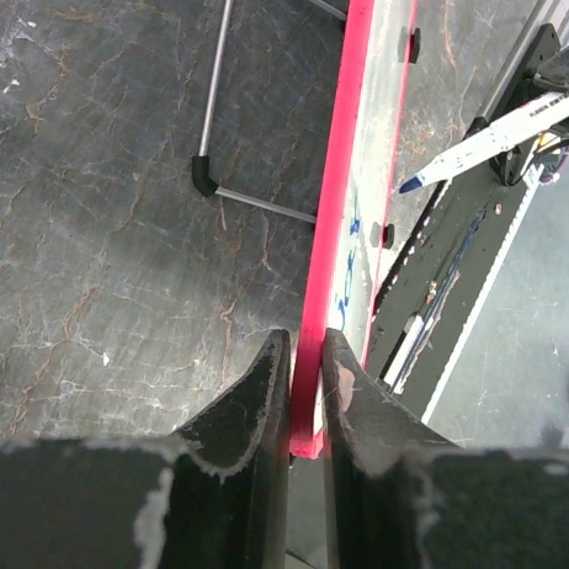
### How far must the end effector move forward until its tips are level with the white marker at pixel (531,120)?
0.056m.

### Which way to the white marker at pixel (531,120) from the tool tip, left or right?
Right.

